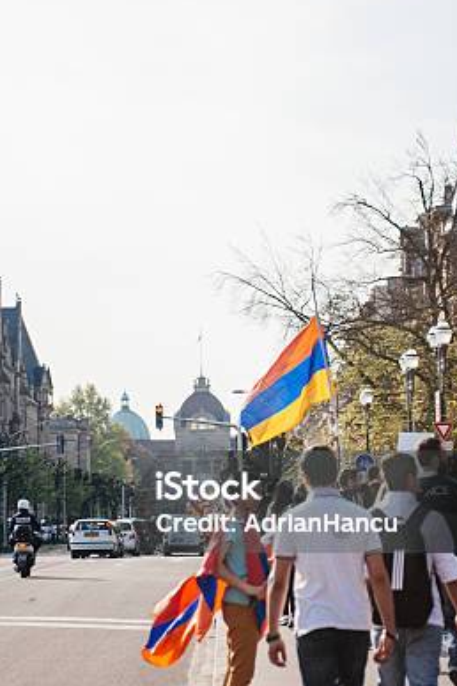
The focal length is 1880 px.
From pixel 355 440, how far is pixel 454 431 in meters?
15.3

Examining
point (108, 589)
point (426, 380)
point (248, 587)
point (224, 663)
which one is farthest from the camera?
point (426, 380)

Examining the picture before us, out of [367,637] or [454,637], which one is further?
[454,637]

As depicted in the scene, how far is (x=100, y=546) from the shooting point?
69067 millimetres

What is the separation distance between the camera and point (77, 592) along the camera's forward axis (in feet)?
111

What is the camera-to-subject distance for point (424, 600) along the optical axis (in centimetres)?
1074

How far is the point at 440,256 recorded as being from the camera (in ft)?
166

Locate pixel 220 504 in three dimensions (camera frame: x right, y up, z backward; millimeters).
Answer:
(-57, -1148, -13436)

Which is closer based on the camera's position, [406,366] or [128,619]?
[128,619]

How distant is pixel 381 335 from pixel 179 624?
38293mm

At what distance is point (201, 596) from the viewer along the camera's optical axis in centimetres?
1326

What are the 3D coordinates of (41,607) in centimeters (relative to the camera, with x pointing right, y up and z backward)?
(-290, -409, -2924)

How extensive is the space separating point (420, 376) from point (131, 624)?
2519cm

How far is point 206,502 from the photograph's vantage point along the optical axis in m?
13.3

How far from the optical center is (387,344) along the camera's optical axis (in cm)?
5144

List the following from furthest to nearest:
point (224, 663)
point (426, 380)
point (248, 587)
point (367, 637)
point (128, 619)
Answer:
point (426, 380) → point (128, 619) → point (224, 663) → point (248, 587) → point (367, 637)

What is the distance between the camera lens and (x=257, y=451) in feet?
175

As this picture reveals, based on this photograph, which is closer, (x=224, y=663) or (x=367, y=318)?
(x=224, y=663)

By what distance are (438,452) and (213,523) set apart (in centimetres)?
177

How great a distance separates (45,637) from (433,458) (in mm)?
10646

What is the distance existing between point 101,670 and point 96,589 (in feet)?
54.9

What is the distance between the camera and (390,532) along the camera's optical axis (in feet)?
36.1

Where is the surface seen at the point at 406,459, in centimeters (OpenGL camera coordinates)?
(107, -70, -1134)
